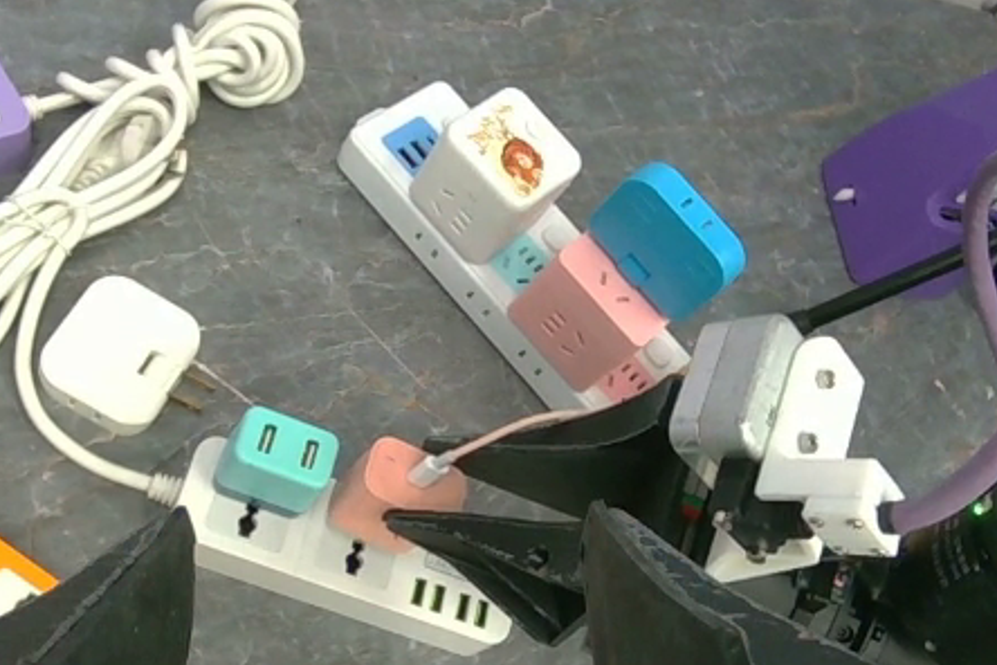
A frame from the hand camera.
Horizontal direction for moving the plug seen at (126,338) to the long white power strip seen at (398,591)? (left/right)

right

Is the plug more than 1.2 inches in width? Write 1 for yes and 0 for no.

1

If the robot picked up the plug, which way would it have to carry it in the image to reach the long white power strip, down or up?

down

